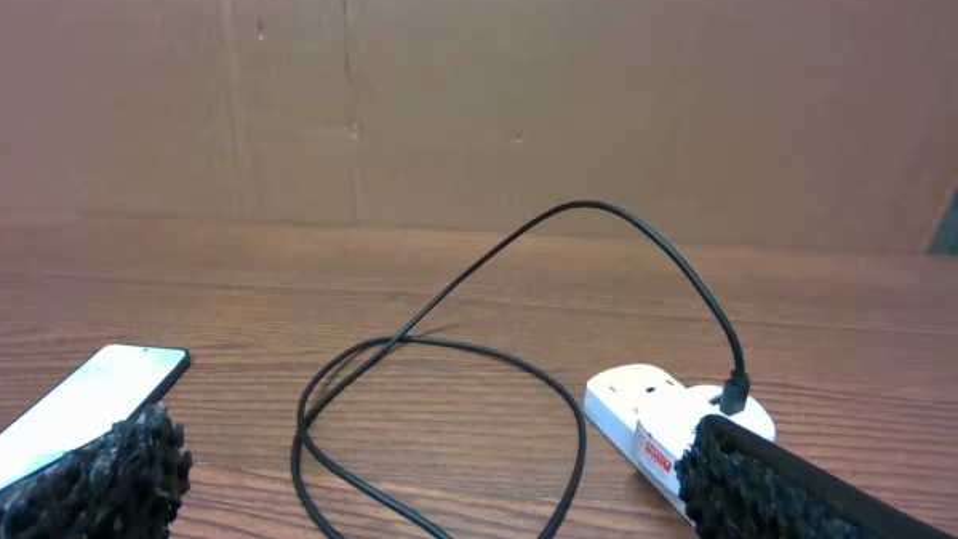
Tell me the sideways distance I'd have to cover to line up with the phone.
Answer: Left 23.1 cm
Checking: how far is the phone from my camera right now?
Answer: Around 37.8 cm
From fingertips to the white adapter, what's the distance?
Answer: Around 23.8 cm
